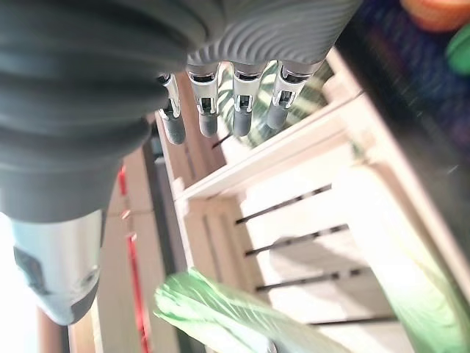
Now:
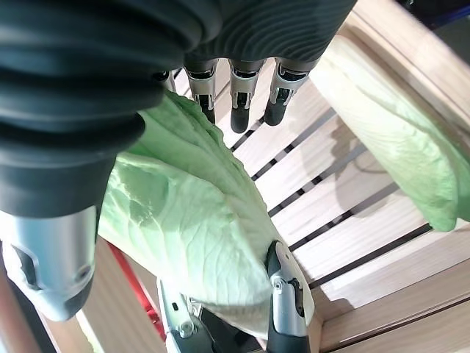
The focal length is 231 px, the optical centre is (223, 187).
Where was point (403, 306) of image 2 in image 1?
out of view
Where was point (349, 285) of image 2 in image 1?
out of view
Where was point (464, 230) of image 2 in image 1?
out of view
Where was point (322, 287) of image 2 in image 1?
out of view
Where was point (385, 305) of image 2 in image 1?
out of view
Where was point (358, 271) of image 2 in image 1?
out of view
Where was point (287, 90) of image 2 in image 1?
on the gripper
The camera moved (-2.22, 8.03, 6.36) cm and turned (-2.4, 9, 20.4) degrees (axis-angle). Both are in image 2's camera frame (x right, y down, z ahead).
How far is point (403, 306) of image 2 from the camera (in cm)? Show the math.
In image 1: out of view, so can't triangulate
Depth: about 35.6 cm
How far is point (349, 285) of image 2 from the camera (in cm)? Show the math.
In image 1: out of view, so can't triangulate
Depth: about 43.6 cm
